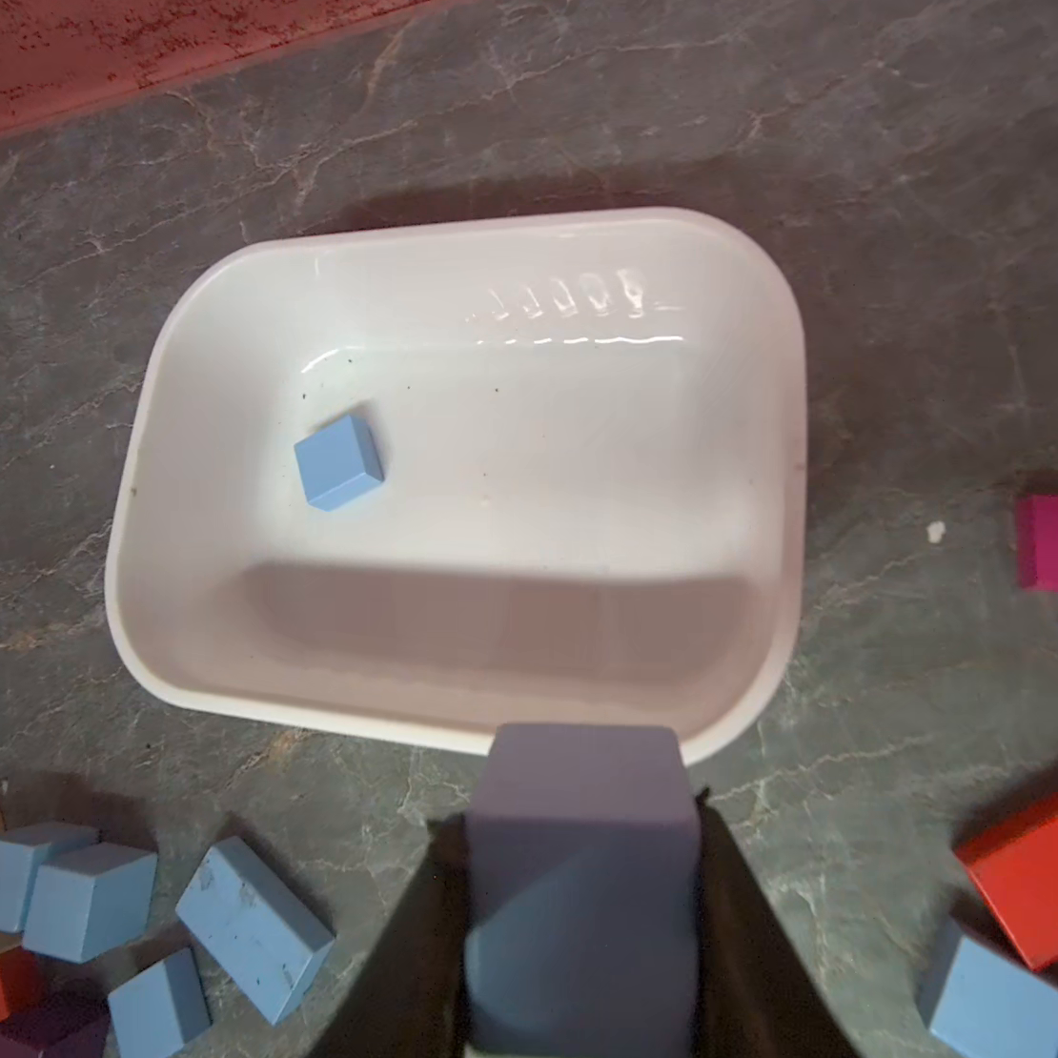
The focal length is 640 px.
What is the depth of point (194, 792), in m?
0.283
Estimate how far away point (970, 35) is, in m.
0.263
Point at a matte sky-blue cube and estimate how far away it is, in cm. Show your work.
Location: (582, 905)
Edges: (468, 894), (697, 895)
Size in pixels = √((697 - 468)² + (895 - 894)²) = 229 px
Real size ≈ 2.9 cm
Depth = focal length · real size / size in pixels = 640 · 2.9 / 229 = 8.1 cm
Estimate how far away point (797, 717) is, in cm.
22.7
